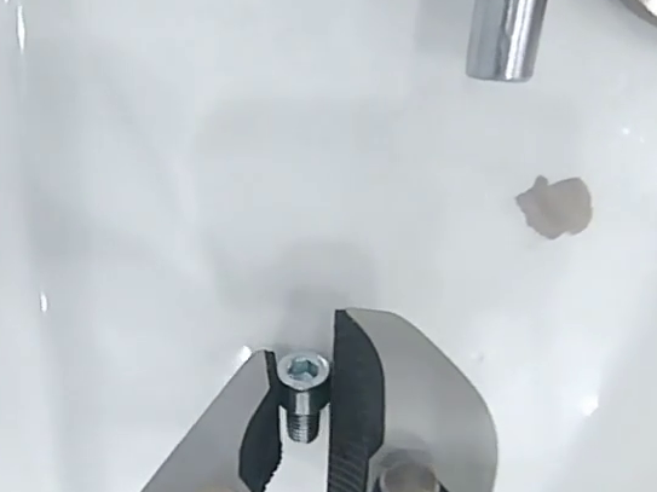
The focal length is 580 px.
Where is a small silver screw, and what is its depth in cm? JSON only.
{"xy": [304, 374], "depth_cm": 12.7}
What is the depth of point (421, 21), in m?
0.096
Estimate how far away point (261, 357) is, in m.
0.125
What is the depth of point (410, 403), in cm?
9.7
